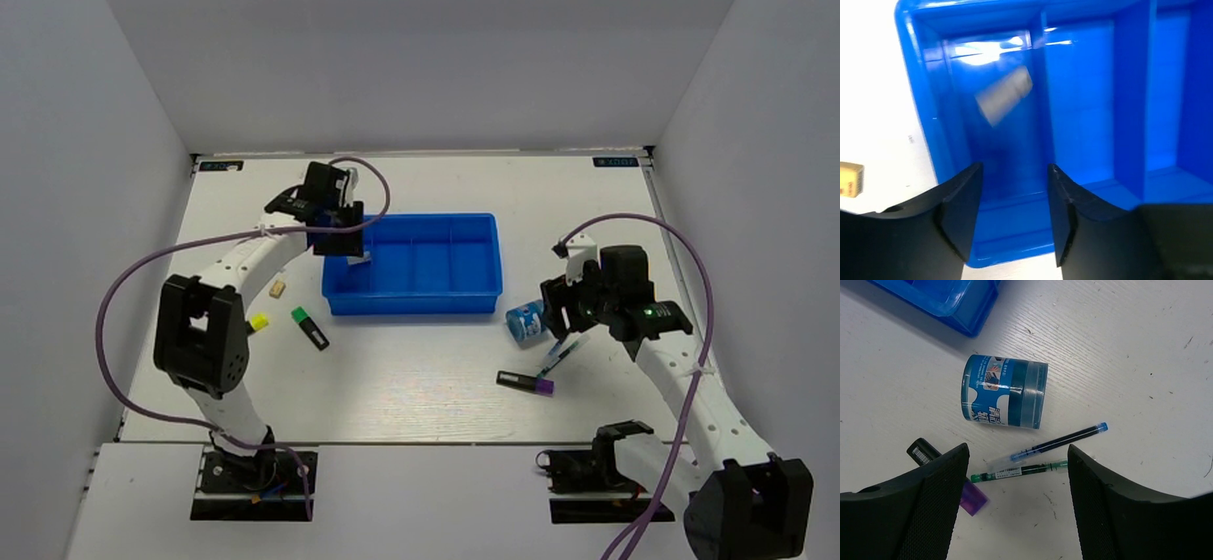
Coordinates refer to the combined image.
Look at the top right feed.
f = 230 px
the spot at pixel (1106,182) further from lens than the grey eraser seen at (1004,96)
Yes
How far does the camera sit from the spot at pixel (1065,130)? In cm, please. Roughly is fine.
The spot at pixel (1065,130) sits about 25 centimetres away.
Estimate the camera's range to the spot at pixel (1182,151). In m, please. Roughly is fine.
0.26 metres, roughly.
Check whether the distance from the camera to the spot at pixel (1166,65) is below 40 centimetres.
Yes
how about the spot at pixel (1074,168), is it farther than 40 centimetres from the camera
No
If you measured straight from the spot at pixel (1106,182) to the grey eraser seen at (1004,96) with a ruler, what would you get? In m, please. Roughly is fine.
About 0.15 metres, straight-line.
